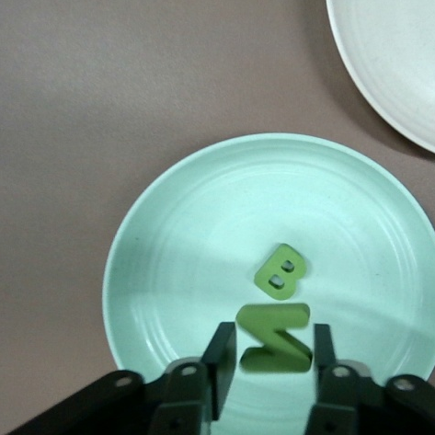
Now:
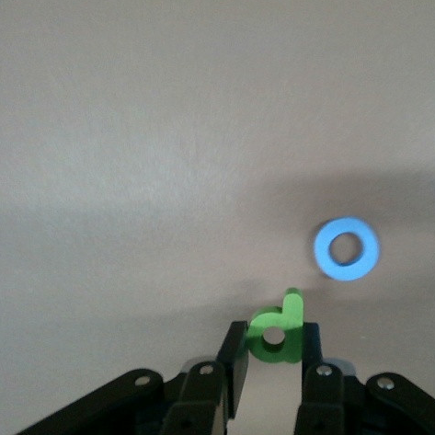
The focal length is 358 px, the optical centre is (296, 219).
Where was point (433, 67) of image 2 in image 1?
out of view
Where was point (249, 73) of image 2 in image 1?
out of view
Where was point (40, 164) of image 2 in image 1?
out of view
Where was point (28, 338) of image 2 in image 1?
out of view
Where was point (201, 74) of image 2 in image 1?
out of view
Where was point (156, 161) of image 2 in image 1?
out of view
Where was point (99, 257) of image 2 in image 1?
out of view
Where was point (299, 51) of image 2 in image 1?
out of view
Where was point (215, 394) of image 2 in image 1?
on the gripper
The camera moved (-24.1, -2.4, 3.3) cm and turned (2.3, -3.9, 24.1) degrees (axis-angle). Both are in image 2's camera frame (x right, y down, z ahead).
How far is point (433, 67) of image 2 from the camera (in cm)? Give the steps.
In image 1: out of view, so can't triangulate
Estimated depth ≈ 17.9 cm
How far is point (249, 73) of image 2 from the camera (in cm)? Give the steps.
In image 1: out of view, so can't triangulate
Estimated depth ≈ 17.9 cm
